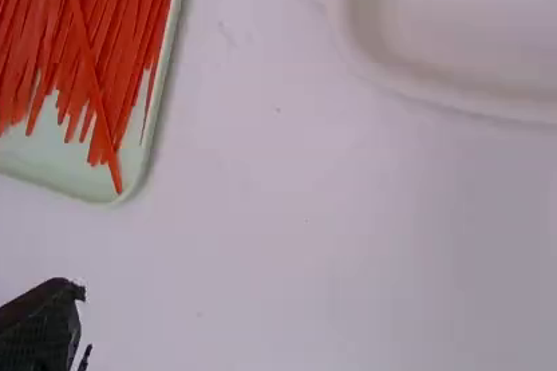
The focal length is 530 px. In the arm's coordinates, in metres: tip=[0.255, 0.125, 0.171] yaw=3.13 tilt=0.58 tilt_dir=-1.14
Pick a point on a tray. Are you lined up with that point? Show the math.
Tray: at (99, 173)
Spot straight below the gripper: (432, 196)
Offset right in the picture ≈ -0.218 m
Offset up in the picture ≈ 0.011 m
Picture right, in the arm's axes = (cos(yaw), sin(yaw)) = (cos(3.13), sin(3.13)) = (-1.000, 0.012)
Picture up, in the arm's axes = (-sin(yaw), cos(yaw)) = (-0.012, -1.000)
Move = offset right × picture right + offset up × picture up = -0.218 × (-1.000, 0.012) + 0.011 × (-0.012, -1.000) = (0.218, -0.014) m
New position = tip + move = (0.255, 0.125) + (0.218, -0.014) = (0.473, 0.111) m
Length of the move = √(0.218² + (-0.014)²) = 0.218 m
Lined up (within 0.02 m)? 0.218 ≥ 0.02, so no
